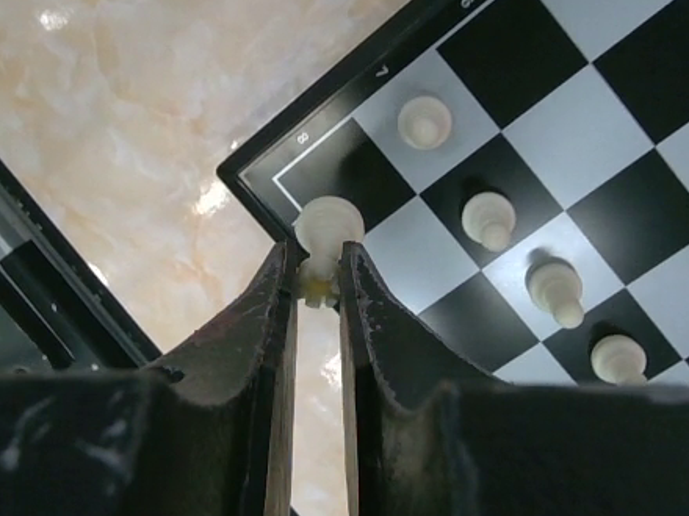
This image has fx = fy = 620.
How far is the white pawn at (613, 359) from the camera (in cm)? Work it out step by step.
True size ≈ 1.7 cm
Edges: (591, 359), (645, 359)
Size in pixels = 645 - 591 = 54 px
Distance from the camera = focal length × true size / size in pixels = 620 × 1.7 / 54 = 19.5 cm
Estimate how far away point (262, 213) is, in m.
0.200
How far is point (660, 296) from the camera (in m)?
0.190
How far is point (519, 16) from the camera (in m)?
0.176
